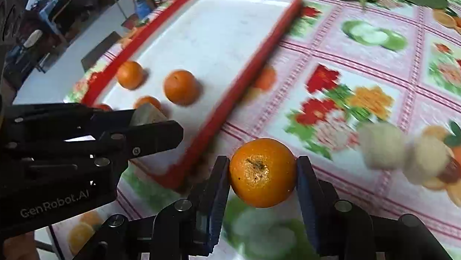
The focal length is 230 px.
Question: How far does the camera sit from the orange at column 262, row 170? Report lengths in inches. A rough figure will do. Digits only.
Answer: 4

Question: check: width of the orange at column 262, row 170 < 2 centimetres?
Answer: no

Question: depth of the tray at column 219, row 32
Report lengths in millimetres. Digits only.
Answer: 299

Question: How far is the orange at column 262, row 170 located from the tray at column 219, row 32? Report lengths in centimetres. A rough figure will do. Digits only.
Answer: 24

